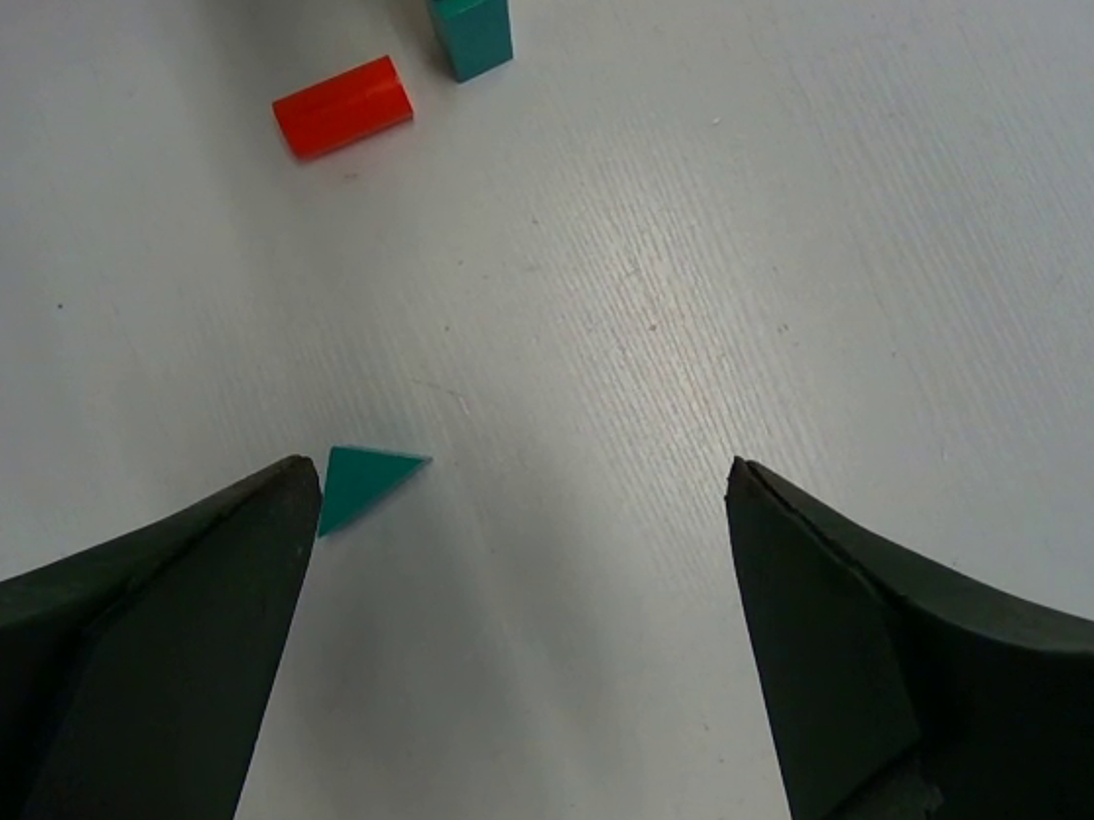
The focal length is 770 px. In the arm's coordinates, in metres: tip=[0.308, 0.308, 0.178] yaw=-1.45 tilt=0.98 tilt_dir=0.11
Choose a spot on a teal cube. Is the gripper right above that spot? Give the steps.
Teal cube: pixel (472, 16)
Spot straight below the gripper: (531, 467)
Gap right in the picture ≈ -0.022 m
Gap up in the picture ≈ 0.162 m
Picture right, in the arm's axes = (cos(yaw), sin(yaw)) = (cos(-1.45), sin(-1.45)) = (0.121, -0.993)
Picture up, in the arm's axes = (-sin(yaw), cos(yaw)) = (0.993, 0.121)
Move = gap right · picture right + gap up · picture up = -0.022 · (0.121, -0.993) + 0.162 · (0.993, 0.121) = (0.158, 0.041) m
New position = tip + move = (0.308, 0.308) + (0.158, 0.041) = (0.466, 0.349) m
Length of the move = √(0.158² + 0.041²) = 0.163 m
Lined up (within 0.02 m)? 0.163 ≥ 0.02, so no
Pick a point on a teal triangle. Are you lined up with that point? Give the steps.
Teal triangle: pixel (364, 476)
Spot straight below the gripper: (531, 467)
Gap right in the picture ≈ -0.062 m
Gap up in the picture ≈ -0.004 m
Picture right, in the arm's axes = (cos(yaw), sin(yaw)) = (cos(-1.45), sin(-1.45)) = (0.121, -0.993)
Picture up, in the arm's axes = (-sin(yaw), cos(yaw)) = (0.993, 0.121)
Move = gap right · picture right + gap up · picture up = -0.062 · (0.121, -0.993) + (-0.004) · (0.993, 0.121) = (-0.011, 0.061) m
New position = tip + move = (0.308, 0.308) + (-0.011, 0.061) = (0.297, 0.369) m
Length of the move = √((-0.011)² + 0.061²) = 0.062 m
Lined up (within 0.02 m)? 0.062 ≥ 0.02, so no
